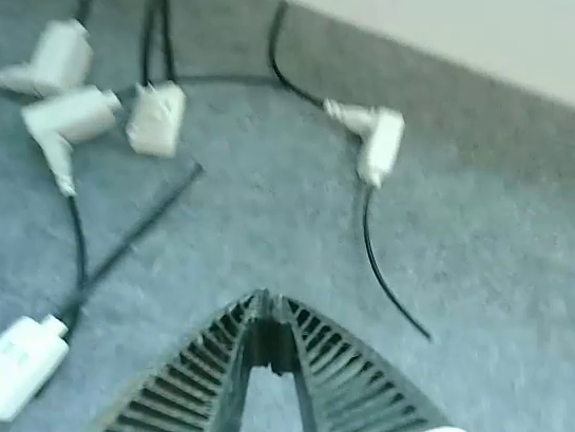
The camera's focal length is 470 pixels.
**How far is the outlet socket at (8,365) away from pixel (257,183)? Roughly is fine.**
About 19 cm

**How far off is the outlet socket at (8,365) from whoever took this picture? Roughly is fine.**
About 28 cm

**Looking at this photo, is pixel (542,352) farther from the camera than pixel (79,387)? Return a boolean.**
True

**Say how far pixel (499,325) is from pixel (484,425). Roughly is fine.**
About 7 cm

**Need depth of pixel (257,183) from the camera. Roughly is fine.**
About 35 cm

